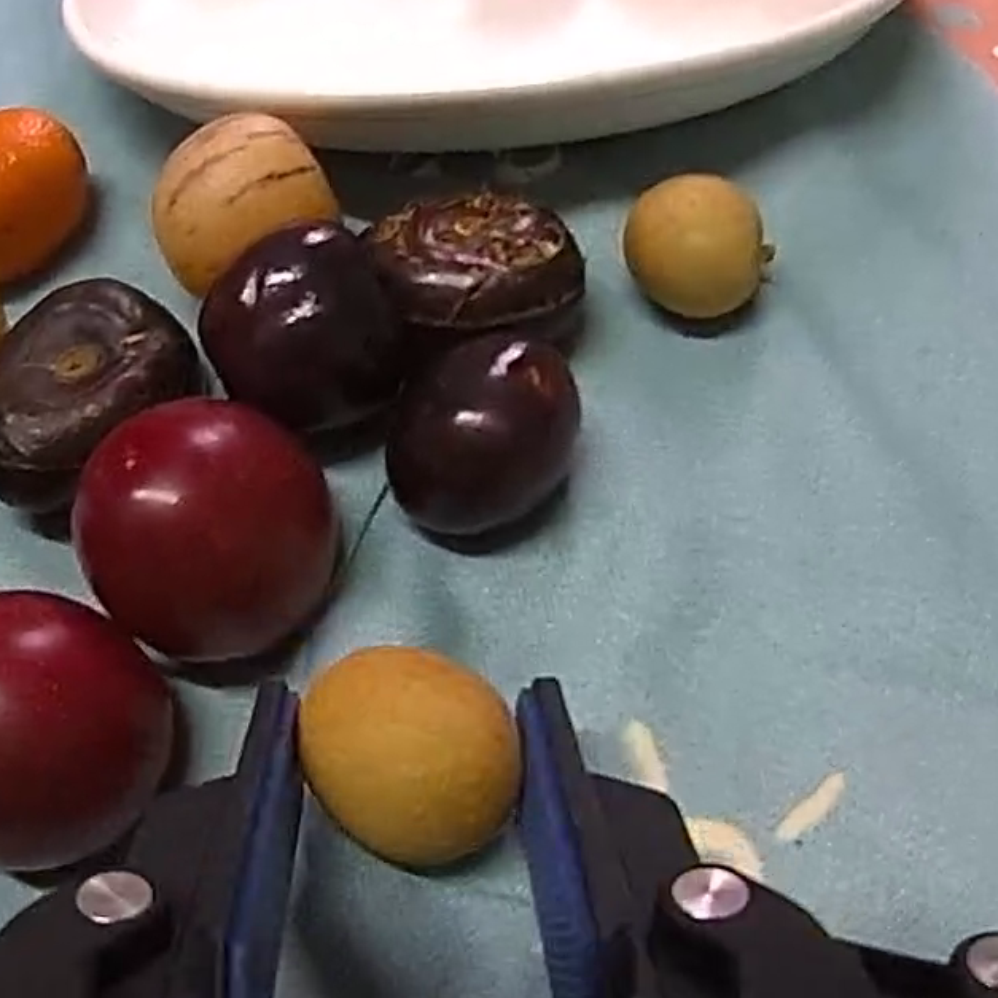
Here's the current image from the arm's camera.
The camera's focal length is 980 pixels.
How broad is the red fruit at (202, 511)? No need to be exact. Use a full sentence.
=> The breadth of the red fruit at (202, 511) is about 4 centimetres.
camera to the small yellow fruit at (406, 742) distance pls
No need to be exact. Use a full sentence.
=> Seen from the camera, the small yellow fruit at (406, 742) lies at a depth of 11 centimetres.
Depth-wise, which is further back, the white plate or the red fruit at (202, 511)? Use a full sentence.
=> Comparing the white plate with the red fruit at (202, 511), the object at greater depth is the white plate.
